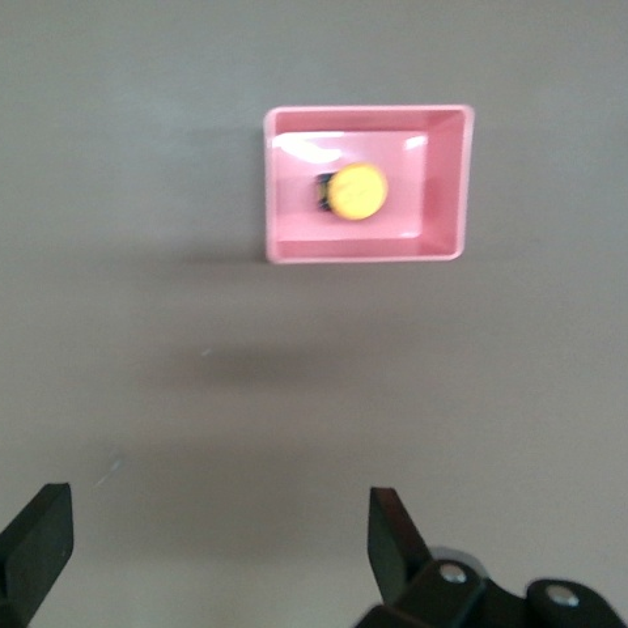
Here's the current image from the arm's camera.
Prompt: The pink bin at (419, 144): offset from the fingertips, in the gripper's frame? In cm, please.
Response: 14.9 centimeters right; 17.3 centimeters up; 28.1 centimeters forward.

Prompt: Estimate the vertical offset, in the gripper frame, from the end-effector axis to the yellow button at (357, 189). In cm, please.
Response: 12.6 centimeters up.

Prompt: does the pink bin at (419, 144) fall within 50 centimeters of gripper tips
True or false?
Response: True.

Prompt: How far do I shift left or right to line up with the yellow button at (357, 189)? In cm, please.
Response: 8.2 centimeters right.

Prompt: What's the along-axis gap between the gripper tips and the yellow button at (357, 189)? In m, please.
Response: 0.206 meters.

